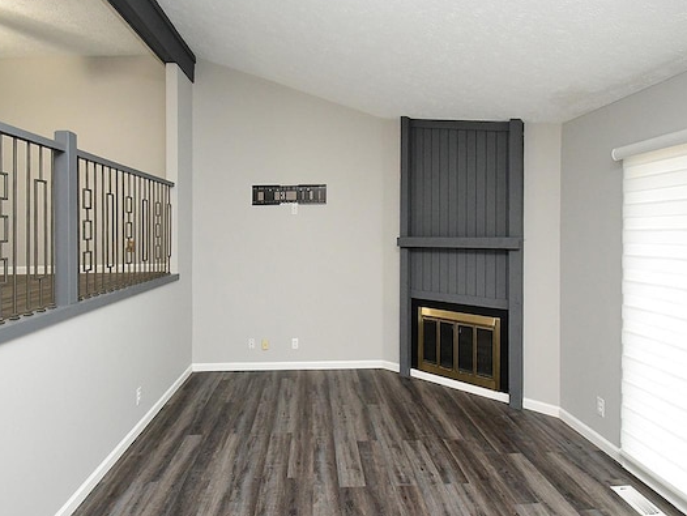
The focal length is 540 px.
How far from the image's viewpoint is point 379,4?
322cm

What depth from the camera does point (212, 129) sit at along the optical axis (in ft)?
18.1

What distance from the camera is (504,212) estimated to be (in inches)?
182

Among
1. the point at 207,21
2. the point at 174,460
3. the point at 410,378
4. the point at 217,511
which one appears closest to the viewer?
the point at 217,511

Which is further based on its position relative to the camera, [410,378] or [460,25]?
[410,378]

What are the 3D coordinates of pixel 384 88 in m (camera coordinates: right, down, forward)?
(0.34, -1.41, 4.57)

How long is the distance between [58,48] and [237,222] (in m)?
2.42

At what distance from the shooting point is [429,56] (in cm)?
370

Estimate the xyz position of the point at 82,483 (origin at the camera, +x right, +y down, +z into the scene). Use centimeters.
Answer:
(-137, 119, 281)

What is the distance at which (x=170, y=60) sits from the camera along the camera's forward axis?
4.92 meters

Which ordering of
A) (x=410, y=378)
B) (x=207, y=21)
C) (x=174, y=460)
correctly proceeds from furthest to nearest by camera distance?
(x=410, y=378) > (x=207, y=21) > (x=174, y=460)

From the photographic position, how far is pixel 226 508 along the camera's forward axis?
271cm

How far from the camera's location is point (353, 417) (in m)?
4.12

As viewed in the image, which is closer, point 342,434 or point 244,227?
point 342,434

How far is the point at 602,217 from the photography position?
3.60 meters

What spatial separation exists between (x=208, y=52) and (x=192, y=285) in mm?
2270

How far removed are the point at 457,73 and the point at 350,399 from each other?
269 centimetres

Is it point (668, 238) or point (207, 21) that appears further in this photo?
point (207, 21)

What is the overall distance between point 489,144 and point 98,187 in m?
3.78

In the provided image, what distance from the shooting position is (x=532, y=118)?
4.28 m

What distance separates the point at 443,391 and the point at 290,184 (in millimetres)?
2503

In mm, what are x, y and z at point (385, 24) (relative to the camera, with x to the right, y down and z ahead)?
(264, -1458, 3441)

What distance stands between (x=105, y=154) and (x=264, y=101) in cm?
172
